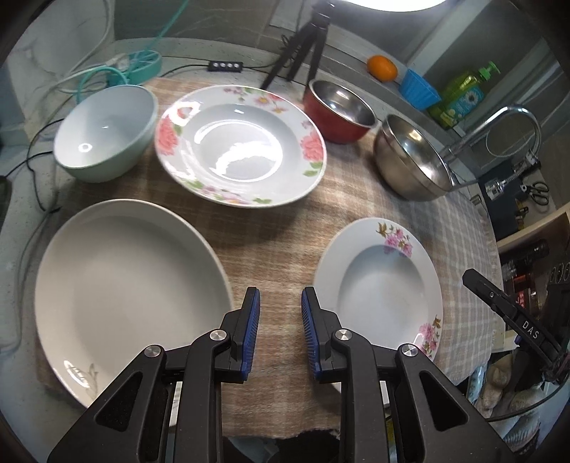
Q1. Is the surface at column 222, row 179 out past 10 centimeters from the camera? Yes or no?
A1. yes

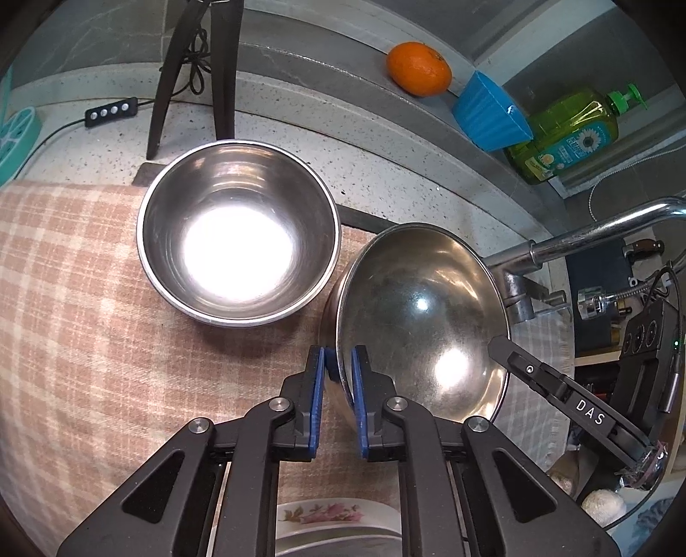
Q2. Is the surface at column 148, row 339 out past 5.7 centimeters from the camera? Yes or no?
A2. yes

